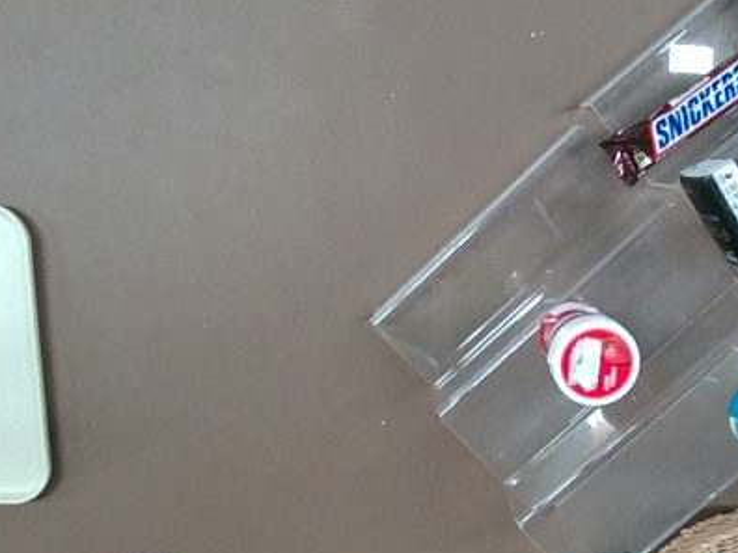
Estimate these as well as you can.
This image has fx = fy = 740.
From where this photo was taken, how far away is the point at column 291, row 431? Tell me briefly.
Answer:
The point at column 291, row 431 appears at a camera distance of 25.1 in.
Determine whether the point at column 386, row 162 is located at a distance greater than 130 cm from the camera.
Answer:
No.
